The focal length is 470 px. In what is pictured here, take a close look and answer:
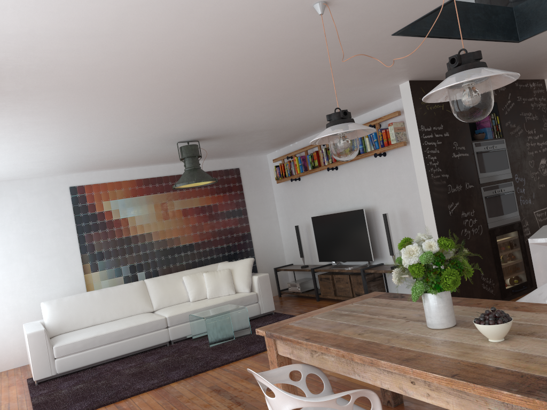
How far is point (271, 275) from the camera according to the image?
835 cm

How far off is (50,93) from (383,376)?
113 inches

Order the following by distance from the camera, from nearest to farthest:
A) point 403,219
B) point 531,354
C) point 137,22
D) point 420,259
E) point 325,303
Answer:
point 531,354
point 420,259
point 137,22
point 403,219
point 325,303

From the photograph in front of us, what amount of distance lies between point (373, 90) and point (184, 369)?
11.4ft

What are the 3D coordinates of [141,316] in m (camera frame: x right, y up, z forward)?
(-1.70, -1.43, 6.09)

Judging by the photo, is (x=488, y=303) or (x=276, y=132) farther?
(x=276, y=132)

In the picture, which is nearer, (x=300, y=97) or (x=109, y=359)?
(x=300, y=97)

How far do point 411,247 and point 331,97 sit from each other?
309 centimetres

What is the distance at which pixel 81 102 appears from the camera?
3.66 metres

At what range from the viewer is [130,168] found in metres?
7.33

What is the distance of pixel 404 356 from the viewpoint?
73.9 inches

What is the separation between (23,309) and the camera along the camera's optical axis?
21.0 feet

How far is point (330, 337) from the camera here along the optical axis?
7.69 ft

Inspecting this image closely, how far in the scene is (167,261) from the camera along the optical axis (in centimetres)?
744

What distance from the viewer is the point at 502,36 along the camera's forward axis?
13.1ft

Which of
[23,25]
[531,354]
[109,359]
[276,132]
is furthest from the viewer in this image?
[276,132]

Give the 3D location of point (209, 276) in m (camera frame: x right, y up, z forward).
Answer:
(-0.89, -1.00, 6.64)

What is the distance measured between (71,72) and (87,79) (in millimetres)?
178

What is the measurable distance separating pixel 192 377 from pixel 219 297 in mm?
2043

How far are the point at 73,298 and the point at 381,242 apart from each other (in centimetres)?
407

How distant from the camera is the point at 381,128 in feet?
19.1

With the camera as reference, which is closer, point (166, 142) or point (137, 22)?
point (137, 22)

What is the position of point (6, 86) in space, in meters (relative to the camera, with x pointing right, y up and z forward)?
(-1.73, 0.77, 3.06)
